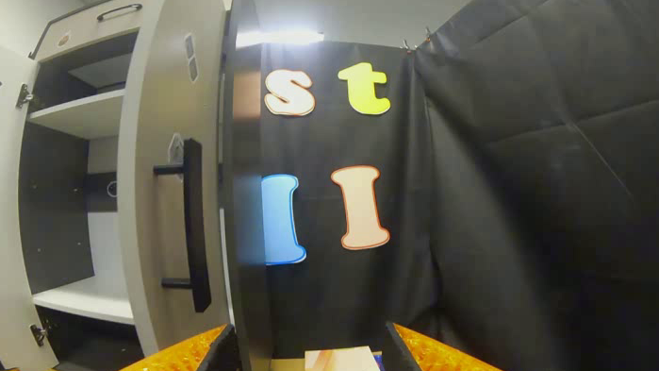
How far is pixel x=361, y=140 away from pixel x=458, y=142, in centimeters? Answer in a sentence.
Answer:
The actual distance between pixel x=361, y=140 and pixel x=458, y=142 is close to 34.8 cm.
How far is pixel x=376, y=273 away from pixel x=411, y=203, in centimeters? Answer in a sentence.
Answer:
The actual distance between pixel x=376, y=273 and pixel x=411, y=203 is close to 30.5 cm.
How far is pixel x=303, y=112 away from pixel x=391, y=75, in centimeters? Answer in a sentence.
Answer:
The actual distance between pixel x=303, y=112 and pixel x=391, y=75 is close to 45.1 cm.
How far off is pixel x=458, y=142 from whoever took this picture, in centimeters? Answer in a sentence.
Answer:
The distance from the camera to pixel x=458, y=142 is 94.3 cm.
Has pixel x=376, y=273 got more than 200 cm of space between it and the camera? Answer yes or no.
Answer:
No.
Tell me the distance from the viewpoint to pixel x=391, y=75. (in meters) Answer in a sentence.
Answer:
Relative to the camera, pixel x=391, y=75 sits at a depth of 1.178 m.
